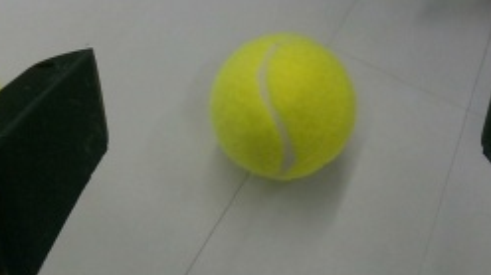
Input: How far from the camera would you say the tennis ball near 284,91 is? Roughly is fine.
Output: 170 millimetres
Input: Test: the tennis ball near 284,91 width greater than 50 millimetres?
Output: Yes
